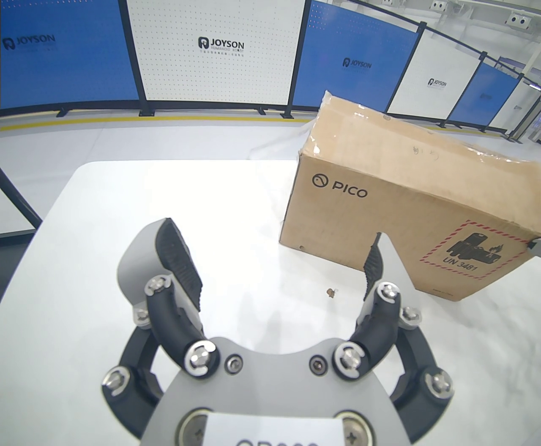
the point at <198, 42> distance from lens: 162.9 centimetres.
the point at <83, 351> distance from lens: 20.1 centimetres.
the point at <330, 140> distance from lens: 21.8 centimetres.
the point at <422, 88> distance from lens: 260.4 centimetres.
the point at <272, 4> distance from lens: 159.3 centimetres.
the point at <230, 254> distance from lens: 30.9 centimetres.
